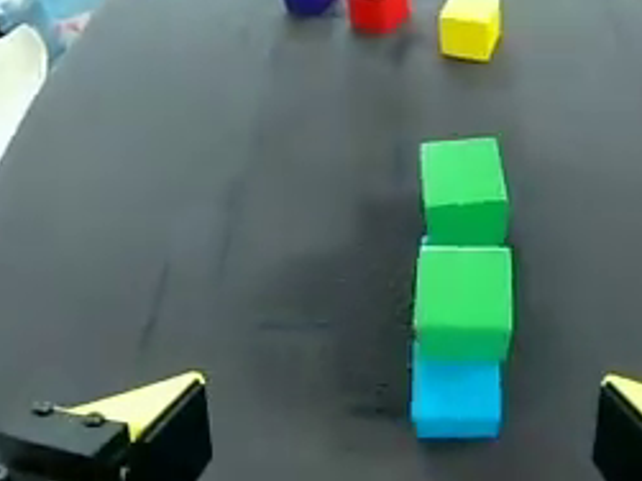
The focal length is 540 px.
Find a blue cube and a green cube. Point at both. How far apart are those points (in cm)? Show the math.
Blue cube: at (454, 395), depth ~ 17.5 cm
Green cube: at (464, 285), depth ~ 17.0 cm
Offset in the image plane ~ 4.0 cm
Depth offset = 17.5 - 17.0 = 0.5 cm
Distance = sqrt(offset in the image plane**2 + depth offset**2) = sqrt(4.0**2 + 0.5**2) = 4.0 cm
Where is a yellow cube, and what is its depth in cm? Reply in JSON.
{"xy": [469, 21], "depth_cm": 30.5}
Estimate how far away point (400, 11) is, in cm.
35.3
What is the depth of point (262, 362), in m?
0.221
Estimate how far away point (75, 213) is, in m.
0.285
